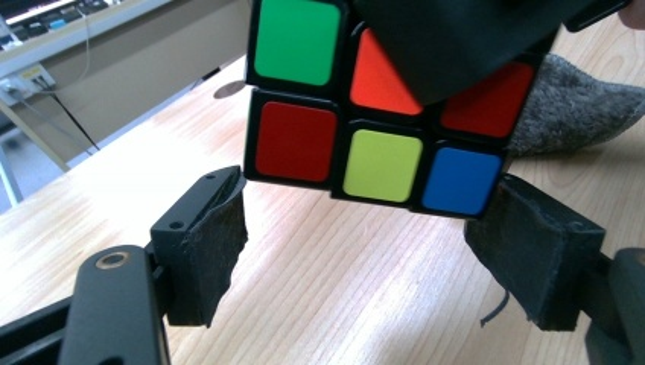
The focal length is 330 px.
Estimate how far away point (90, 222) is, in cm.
29.5
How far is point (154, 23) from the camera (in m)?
1.403
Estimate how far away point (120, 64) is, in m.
1.338
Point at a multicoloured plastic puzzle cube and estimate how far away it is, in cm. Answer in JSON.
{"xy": [346, 139], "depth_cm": 8.4}
